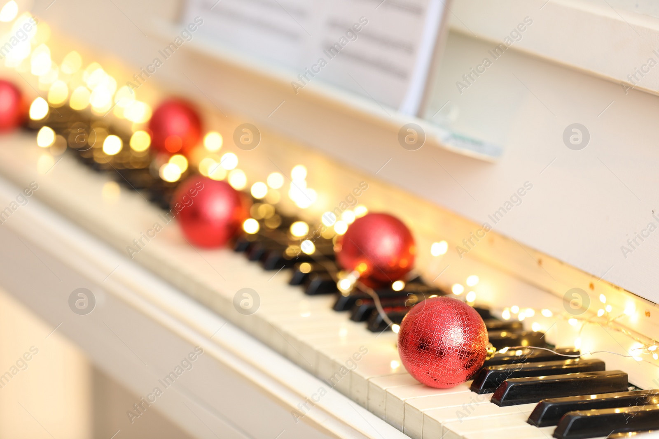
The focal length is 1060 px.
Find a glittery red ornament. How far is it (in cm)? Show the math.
Pixel: (442, 342)
Opposite edges: (431, 298), (453, 386)
Span in pixels = sqrt((453 - 431)**2 + (386 - 298)**2) = 91 px
True span ~ 5.2 cm
Distance from the camera = focal length * true span / span in pixels = 1060 * 5.2 / 91 = 60.6 cm
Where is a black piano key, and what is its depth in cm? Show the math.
Pixel: (558, 386)
Opposite edges: (492, 396), (627, 378)
Span in pixels = sqrt((627 - 492)**2 + (396 - 378)**2) = 136 px
True span ~ 7.8 cm
Distance from the camera = focal length * true span / span in pixels = 1060 * 7.8 / 136 = 60.8 cm
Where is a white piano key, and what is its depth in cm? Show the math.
Pixel: (417, 392)
Opposite edges: (385, 407), (470, 384)
Span in pixels = sqrt((470 - 385)**2 + (407 - 384)**2) = 88 px
True span ~ 5.2 cm
Distance from the camera = focal length * true span / span in pixels = 1060 * 5.2 / 88 = 62.6 cm
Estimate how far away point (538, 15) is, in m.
0.68
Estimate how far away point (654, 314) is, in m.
0.64
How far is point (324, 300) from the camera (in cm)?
75.4
